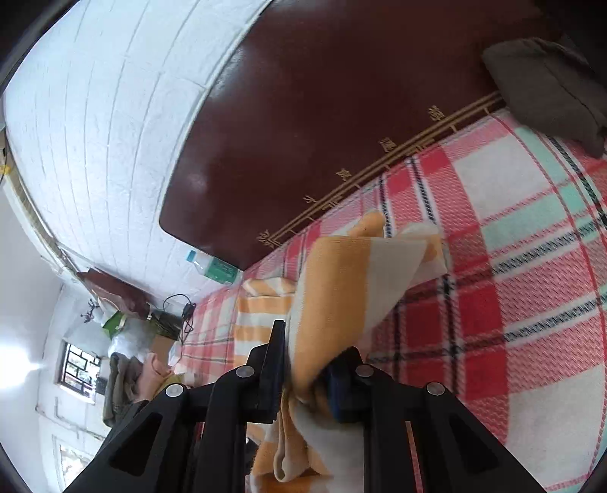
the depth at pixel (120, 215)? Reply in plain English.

Around 18.1 inches.

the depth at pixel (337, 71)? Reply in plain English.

Around 7.1 inches.

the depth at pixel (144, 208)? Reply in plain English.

Around 17.0 inches.

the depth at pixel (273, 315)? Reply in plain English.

Around 12.6 inches.

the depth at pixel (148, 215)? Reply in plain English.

Around 17.9 inches.

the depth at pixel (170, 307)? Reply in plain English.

Around 43.0 inches.

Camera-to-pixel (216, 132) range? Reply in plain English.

Close to 10.3 inches.

